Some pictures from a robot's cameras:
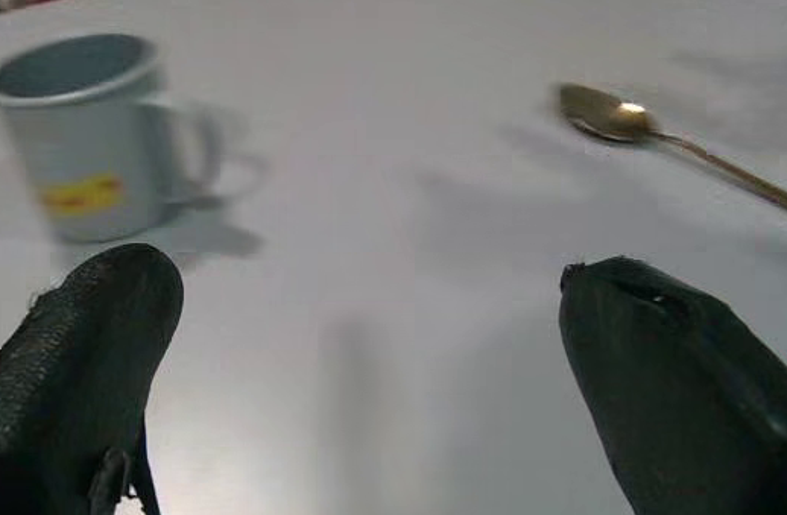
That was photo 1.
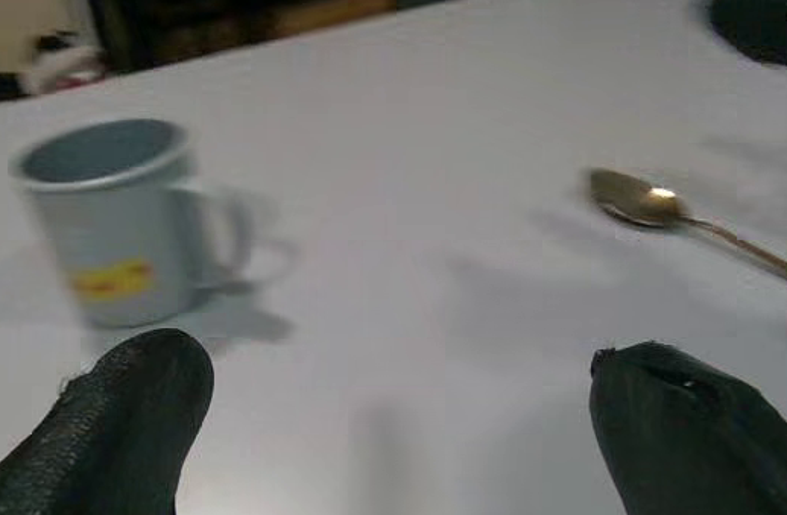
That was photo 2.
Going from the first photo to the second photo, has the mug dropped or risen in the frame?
Dropped.

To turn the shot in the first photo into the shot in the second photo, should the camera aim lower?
No.

